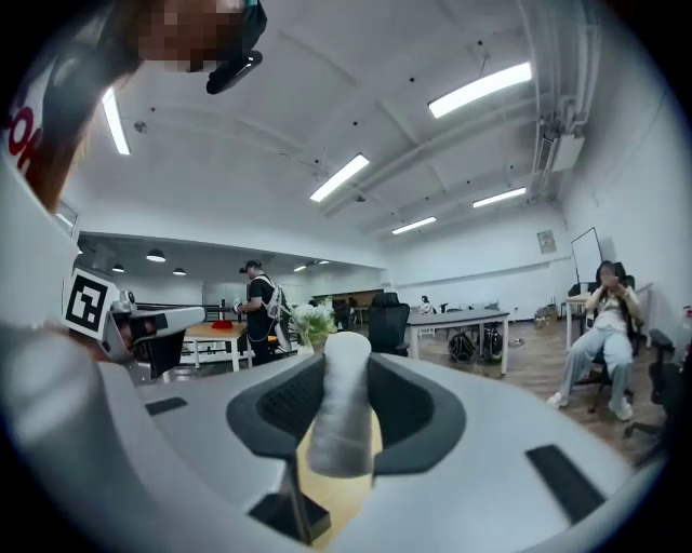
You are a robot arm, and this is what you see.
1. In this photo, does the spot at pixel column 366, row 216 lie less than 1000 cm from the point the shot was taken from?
Yes
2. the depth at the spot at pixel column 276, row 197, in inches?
Roughly 132.2 in from the viewpoint.
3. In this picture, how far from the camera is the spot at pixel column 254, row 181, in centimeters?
Close to 284.5 cm.
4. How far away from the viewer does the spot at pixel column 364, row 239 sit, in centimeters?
Estimated at 506.4 cm.
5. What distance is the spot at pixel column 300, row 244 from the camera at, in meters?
3.587 m from the camera.
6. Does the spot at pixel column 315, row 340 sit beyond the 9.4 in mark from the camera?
Yes
